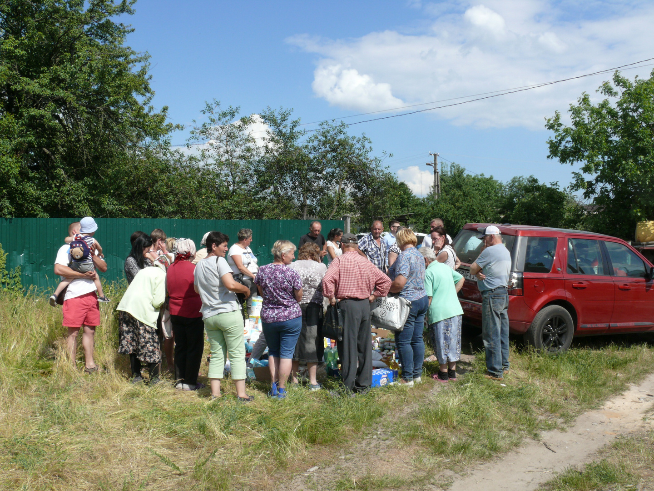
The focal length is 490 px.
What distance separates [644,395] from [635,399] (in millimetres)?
199

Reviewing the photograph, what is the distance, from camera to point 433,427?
14.5ft

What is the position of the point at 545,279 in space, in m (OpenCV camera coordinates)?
(2.87, 0.44, 6.44)

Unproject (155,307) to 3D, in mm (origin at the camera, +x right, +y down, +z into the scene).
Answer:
(-1825, 658, 5207)

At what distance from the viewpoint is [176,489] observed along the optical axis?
10.9 ft

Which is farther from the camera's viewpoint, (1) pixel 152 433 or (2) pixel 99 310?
(2) pixel 99 310

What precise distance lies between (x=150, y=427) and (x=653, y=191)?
18.7 metres

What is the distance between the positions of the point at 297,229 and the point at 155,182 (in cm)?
493

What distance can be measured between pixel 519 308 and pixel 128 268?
4.84m

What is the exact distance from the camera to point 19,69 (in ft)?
40.6

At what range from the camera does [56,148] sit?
1298 cm

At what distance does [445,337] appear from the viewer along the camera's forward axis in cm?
557

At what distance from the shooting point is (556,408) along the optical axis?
5.00m

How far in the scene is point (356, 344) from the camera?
5.07 meters

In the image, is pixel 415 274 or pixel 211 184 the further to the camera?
pixel 211 184

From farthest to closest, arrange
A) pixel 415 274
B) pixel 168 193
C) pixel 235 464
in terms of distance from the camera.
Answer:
pixel 168 193, pixel 415 274, pixel 235 464

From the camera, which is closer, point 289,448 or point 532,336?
point 289,448

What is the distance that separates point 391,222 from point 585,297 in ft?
10.5

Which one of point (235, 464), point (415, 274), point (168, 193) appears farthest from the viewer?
point (168, 193)

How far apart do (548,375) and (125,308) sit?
481 cm

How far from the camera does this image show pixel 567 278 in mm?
6602

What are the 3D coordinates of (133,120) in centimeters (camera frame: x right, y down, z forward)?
(-536, -346, 1356)

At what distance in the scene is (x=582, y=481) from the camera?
139 inches
